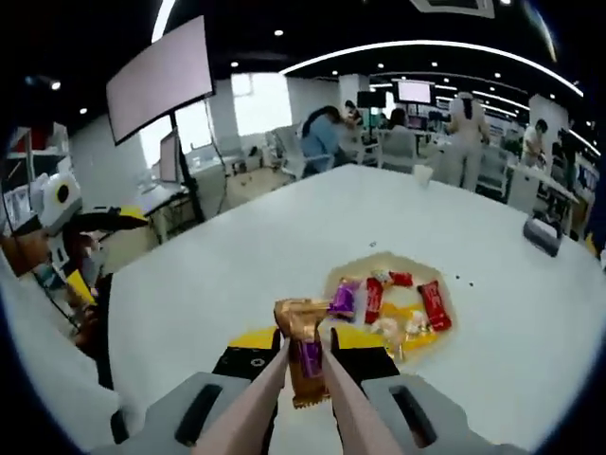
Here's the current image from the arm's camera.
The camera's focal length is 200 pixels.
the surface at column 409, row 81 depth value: 1.762 m
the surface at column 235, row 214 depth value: 0.631 m
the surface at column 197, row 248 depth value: 0.478 m
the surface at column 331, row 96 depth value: 5.190 m
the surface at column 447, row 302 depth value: 0.225 m
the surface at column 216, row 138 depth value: 3.920 m
